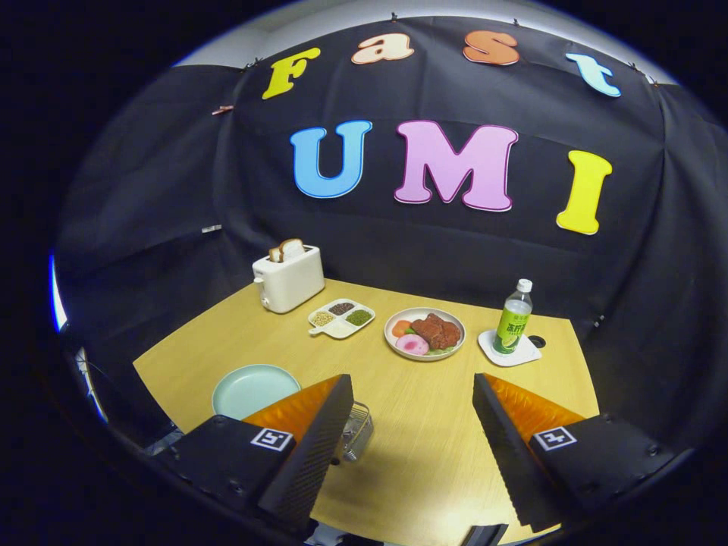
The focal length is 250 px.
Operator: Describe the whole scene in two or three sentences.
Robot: A light wooden table holds a white toaster with bread in it, a divided dish, a plate of food, a pale green plate, a wire object and a green-labelled bottle. Behind it hangs a black cloth with big colourful letters on it. Two dark gripper fingers with orange inner parts and square markers reach in from the bottom.
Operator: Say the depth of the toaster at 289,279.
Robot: Roughly 73.0 cm.
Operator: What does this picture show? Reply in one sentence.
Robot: A wide-angle view from a gripper shows a wooden table set with food, dishes, a toaster and a bottle in front of a black curtain with colourful letters.
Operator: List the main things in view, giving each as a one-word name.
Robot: Toaster, bread, dish, plates, food, bottle, table, curtain, letters, gripper
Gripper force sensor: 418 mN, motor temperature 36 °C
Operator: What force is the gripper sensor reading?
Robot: 418 mN
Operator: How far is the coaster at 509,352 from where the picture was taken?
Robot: Roughly 46.7 cm.
